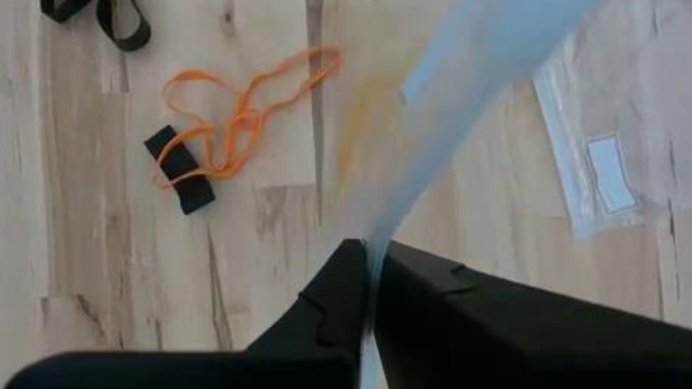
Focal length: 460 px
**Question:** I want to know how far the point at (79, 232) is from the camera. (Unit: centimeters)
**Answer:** 27.2 cm

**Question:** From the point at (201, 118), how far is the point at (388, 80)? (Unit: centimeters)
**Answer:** 12.2 cm

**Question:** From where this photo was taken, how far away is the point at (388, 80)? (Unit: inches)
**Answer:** 11.6 in

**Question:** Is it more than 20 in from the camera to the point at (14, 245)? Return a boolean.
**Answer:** false

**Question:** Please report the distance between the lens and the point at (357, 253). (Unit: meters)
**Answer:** 0.094 m

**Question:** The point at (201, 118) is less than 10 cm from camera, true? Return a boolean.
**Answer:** false

